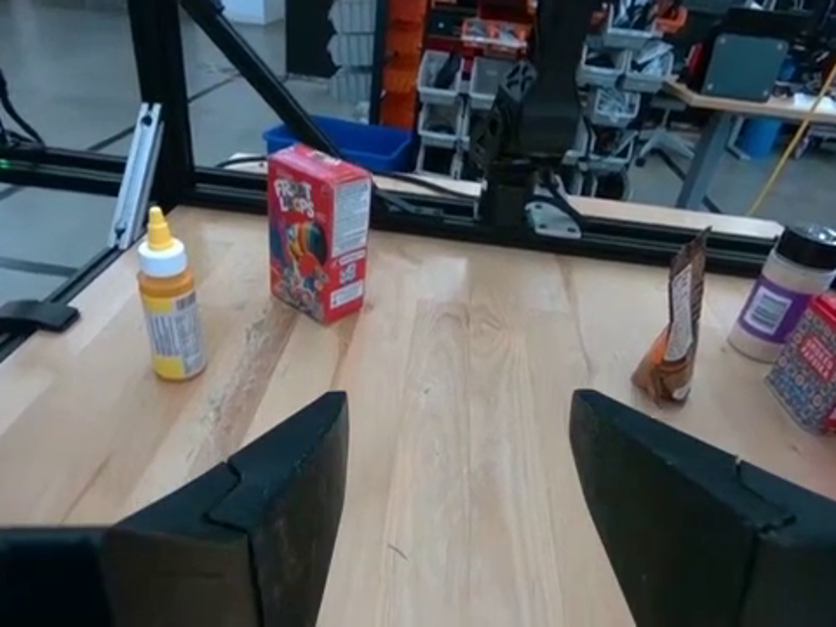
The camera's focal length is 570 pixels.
[request] Looking at this frame, should the TCP go left to align with the brown pouch at pixel (666, 371)?
[reply] no
[request] Looking at this frame, should the TCP go left to align with the orange-yellow squeeze bottle at pixel (166, 279)?
[reply] yes
[request] Looking at this frame, should the TCP go left to align with the red box at pixel (321, 185)?
[reply] yes
